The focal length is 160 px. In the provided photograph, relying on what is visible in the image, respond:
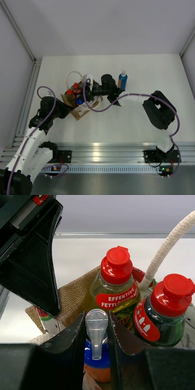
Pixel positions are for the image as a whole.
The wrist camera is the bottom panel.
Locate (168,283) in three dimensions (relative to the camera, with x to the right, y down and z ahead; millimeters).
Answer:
(53, -7, 117)

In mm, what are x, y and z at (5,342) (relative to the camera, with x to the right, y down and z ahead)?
(-177, 96, 306)

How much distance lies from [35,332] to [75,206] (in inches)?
15.75

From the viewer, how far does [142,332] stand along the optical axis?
0.15m

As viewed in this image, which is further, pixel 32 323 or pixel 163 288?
pixel 32 323

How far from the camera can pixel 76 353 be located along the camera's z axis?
0.261 ft

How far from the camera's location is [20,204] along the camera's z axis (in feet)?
0.46

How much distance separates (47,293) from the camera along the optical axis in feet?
0.57

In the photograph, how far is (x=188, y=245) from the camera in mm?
449

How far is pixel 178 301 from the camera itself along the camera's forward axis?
0.12m

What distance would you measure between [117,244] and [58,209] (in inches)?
12.61

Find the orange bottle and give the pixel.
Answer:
[96,372]

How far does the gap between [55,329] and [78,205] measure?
0.45m

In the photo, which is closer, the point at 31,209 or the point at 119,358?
the point at 119,358

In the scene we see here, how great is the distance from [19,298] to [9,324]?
65 mm

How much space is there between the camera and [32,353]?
3.7cm

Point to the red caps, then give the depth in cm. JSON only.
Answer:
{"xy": [116, 262], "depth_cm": 13.2}

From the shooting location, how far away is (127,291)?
15.7cm

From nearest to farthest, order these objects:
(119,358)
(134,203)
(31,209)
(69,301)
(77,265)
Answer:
1. (119,358)
2. (31,209)
3. (69,301)
4. (77,265)
5. (134,203)
